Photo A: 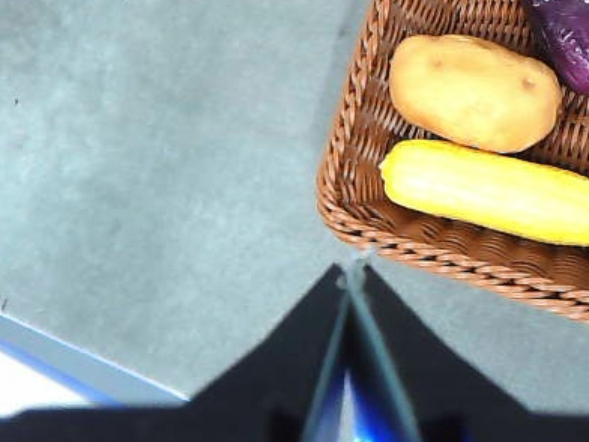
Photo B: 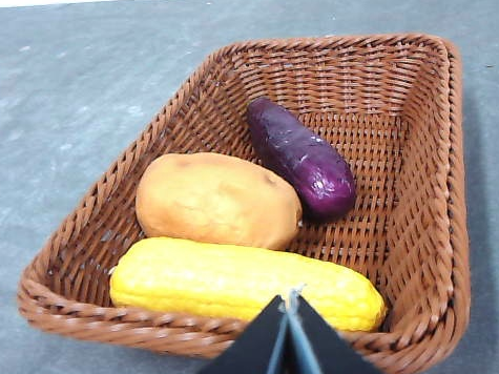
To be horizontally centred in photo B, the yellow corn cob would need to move right.
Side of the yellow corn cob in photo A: right.
